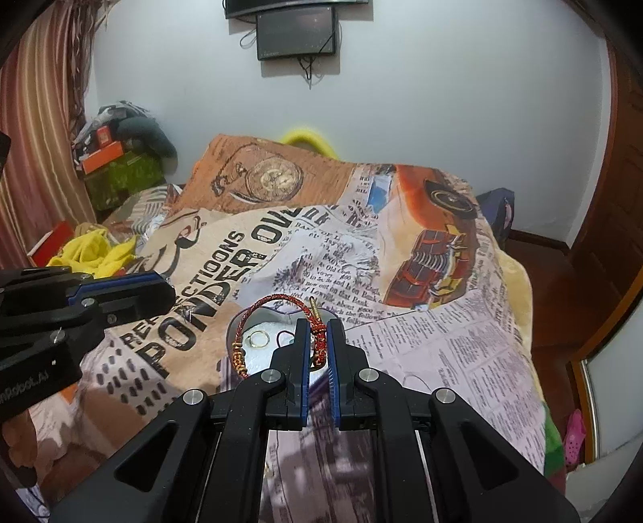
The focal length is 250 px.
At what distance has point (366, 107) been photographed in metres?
1.056

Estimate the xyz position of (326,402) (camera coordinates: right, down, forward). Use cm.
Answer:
(1.0, 11.0, 17.9)

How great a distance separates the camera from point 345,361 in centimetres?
8.6

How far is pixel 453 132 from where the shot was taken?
102.7 cm

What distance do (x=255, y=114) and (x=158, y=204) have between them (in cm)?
74.1

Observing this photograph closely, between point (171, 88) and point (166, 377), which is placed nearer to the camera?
point (166, 377)

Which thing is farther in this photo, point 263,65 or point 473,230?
point 263,65

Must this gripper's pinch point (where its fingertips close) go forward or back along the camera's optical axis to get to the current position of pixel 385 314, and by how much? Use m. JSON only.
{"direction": "forward", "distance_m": 0.119}

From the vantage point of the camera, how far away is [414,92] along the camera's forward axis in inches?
37.07

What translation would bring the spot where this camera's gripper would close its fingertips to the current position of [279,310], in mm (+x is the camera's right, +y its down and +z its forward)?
(-32, 4, 94)

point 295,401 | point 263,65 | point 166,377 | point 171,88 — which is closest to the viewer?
point 295,401

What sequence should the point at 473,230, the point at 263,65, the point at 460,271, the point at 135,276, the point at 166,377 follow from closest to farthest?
the point at 135,276 → the point at 166,377 → the point at 460,271 → the point at 473,230 → the point at 263,65

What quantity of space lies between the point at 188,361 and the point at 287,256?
158 mm

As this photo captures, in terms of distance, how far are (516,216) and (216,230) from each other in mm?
1750

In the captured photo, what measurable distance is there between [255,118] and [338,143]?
48.3 centimetres

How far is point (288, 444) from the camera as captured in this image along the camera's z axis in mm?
150

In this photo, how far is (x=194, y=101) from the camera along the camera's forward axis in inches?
44.57

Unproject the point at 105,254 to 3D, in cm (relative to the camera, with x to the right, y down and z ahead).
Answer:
(-57.1, -3.2, 50.7)

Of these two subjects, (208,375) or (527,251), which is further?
(527,251)

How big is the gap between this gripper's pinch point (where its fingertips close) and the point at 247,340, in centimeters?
10.1

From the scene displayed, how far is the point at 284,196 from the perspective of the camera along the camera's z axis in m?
0.512

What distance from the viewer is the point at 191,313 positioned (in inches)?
8.90

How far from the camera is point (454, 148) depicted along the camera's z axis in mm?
1081

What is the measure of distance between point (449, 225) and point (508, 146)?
1141 millimetres

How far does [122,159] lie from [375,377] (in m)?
1.660

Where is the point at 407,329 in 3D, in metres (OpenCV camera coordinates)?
(0.093, 0.063, 0.228)

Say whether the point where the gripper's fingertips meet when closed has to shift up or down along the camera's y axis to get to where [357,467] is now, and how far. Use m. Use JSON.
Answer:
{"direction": "down", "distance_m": 0.105}
